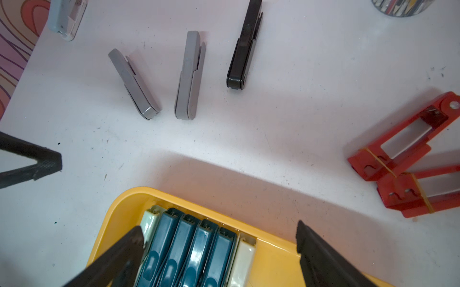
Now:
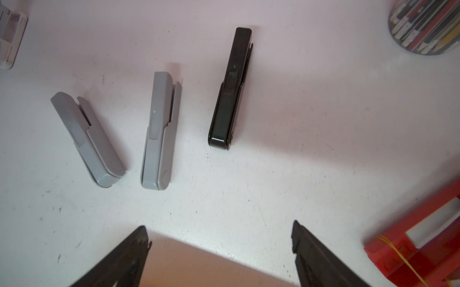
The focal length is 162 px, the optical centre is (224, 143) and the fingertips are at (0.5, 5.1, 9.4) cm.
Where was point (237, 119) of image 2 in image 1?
[249, 67]
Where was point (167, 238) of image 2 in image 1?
[191, 159]
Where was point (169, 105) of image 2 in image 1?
[197, 58]
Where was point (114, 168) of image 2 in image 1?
[153, 104]
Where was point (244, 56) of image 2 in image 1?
[255, 18]
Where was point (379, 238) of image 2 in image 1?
[360, 149]
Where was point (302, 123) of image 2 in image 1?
[301, 71]
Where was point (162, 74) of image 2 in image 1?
[193, 32]
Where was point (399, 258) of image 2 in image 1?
[375, 163]
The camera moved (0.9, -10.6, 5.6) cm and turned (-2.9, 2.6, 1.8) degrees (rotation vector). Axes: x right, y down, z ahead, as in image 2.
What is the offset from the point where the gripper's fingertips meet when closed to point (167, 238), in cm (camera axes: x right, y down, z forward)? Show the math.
Same point in image 1: (191, 159)
Lens distortion: small
Without the rotation = (191, 159) rotated by (2.9, -2.6, -1.8) degrees = (184, 152)
Parallax in y = 152 − 238 = -86 px
Pixels from centre = 152 − 143 = 9 px
Depth = (focal length × move down − pixels from centre × move ahead) ÷ parallax = (162 × (-10.6) − 9 × 5.6) ÷ (-86) = (-1717.2 − 50.4) ÷ (-86) = -1767.6 ÷ (-86) = 20.6 cm
Right of the camera ≈ -7.2 cm
Down from the camera ≈ 11.4 cm
From the fingertips = (right, down, depth) − fingertips = (-7.2, 11.4, 20.6) − (0.5, 5.1, 9.4) = (-7.7, 6.3, 11.2) cm
Between the fingers? no
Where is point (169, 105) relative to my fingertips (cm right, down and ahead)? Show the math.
Same point in image 1: (197, 58)
Lens distortion: small, but non-square pixels can throw off triangulation
Estimated depth ≈ 21.8 cm
Right of the camera ≈ -7.3 cm
Down from the camera ≈ -4.8 cm
From the fingertips = (right, down, depth) − fingertips = (-7.3, -4.8, 21.8) − (0.5, 5.1, 9.4) = (-7.8, -9.9, 12.4) cm
Between the fingers? no
